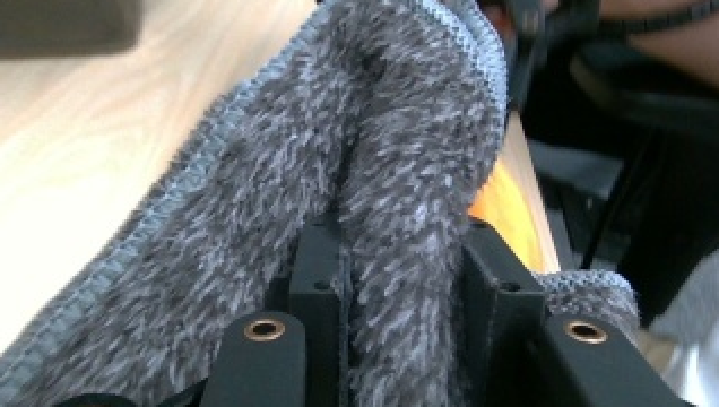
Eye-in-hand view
How far away does the grey cloth seen at (369,161) sit from the point where this was shot (mm)?
92 mm
What depth would a depth sensor at the camera report for pixel (419,152) (mm)?
90 mm
distance camera pixel (695,59)
(Unit: mm)
325 mm
how far away is pixel (338,220) from pixel (338,229)
(Unit: mm)
3 mm
